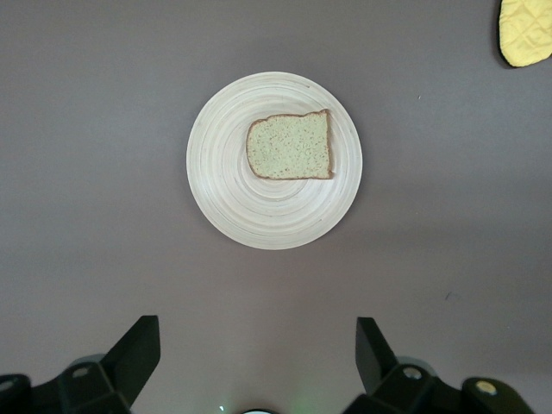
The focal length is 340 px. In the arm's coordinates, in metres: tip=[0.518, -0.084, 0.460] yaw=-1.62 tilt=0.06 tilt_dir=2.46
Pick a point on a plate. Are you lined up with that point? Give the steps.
Plate: pixel (269, 215)
Where the gripper would land: (282, 210)
Gap right in the picture: about -0.025 m
Gap up in the picture: about -0.008 m
Picture right, in the arm's axes = (cos(yaw), sin(yaw)) = (cos(-1.62), sin(-1.62)) = (-0.049, -0.999)
Picture up, in the arm's axes = (-sin(yaw), cos(yaw)) = (0.999, -0.049)
Move = gap right * picture right + gap up * picture up = -0.025 * (-0.049, -0.999) + (-0.008) * (0.999, -0.049) = (-0.007, 0.025) m
Goal = tip + move = (0.518, -0.084) + (-0.007, 0.025) = (0.511, -0.059) m
Length of the move = sqrt((-0.007)^2 + 0.025^2) = 0.026 m
Lined up (within 0.02 m)? 0.026 >= 0.02, so no
